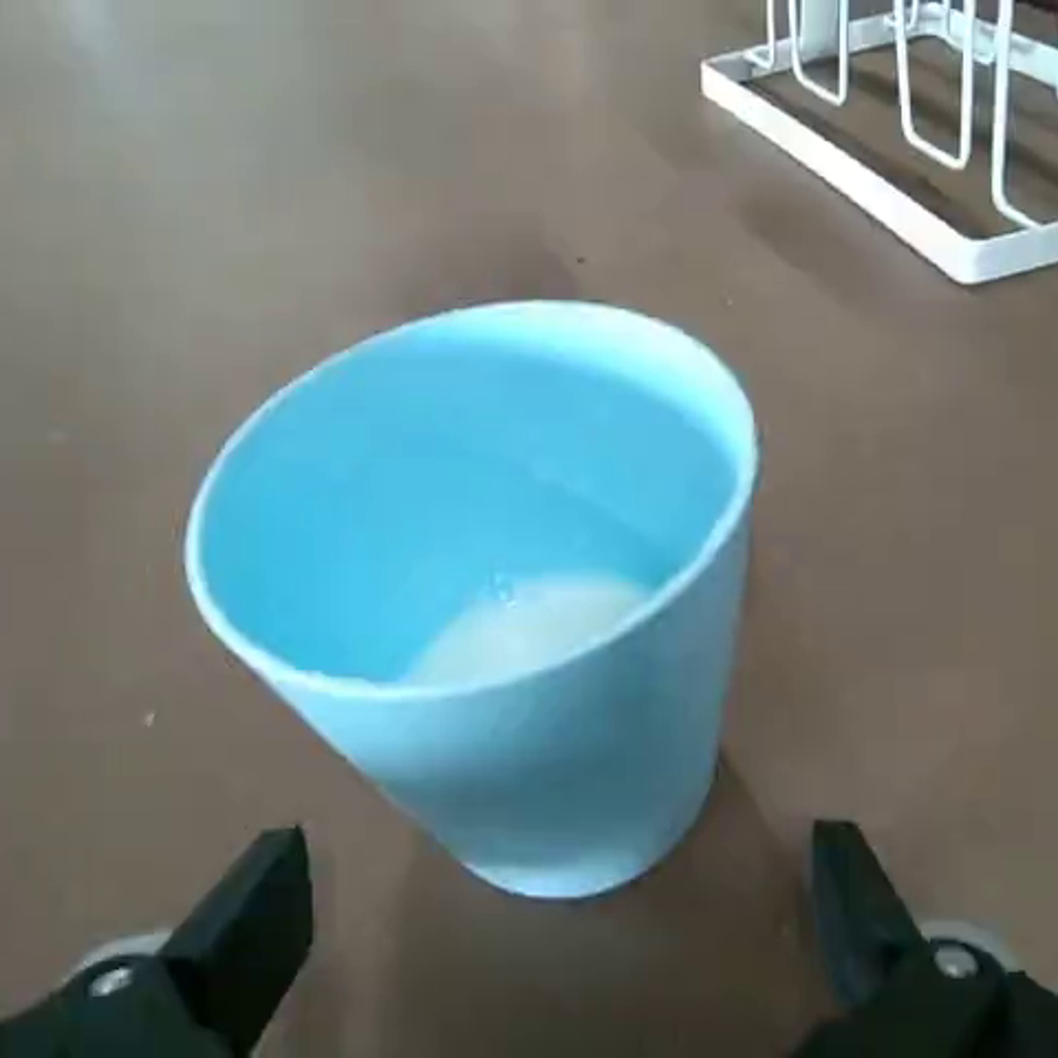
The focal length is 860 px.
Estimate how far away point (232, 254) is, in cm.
37.7
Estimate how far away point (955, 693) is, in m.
0.175
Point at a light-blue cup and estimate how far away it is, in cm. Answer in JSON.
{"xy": [488, 463], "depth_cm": 15.8}
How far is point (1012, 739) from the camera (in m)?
0.166
